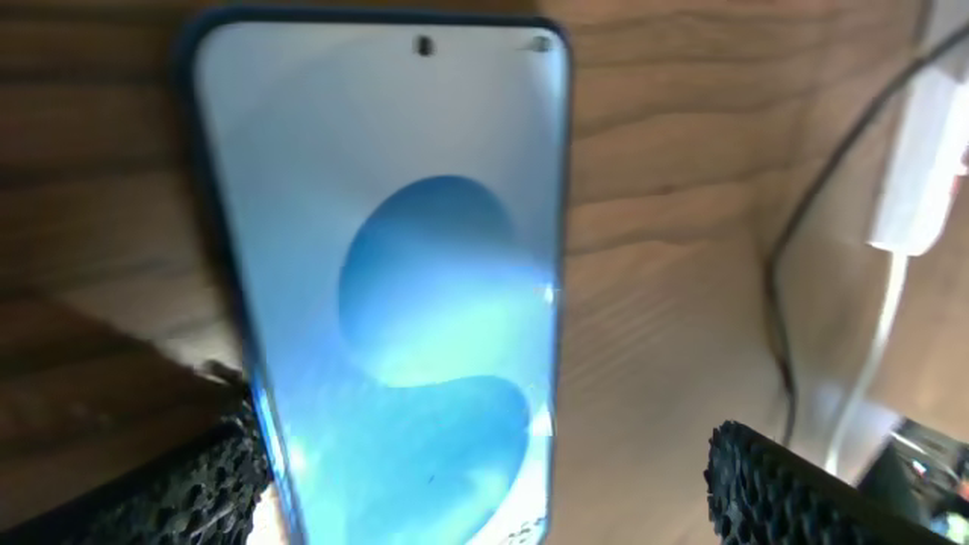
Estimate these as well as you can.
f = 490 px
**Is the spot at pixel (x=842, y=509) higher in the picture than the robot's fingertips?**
No.

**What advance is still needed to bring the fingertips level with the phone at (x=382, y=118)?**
2.2 cm.

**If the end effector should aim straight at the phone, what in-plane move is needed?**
Left 1.8 cm, up 5.8 cm.

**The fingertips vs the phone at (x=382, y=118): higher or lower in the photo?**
Lower.

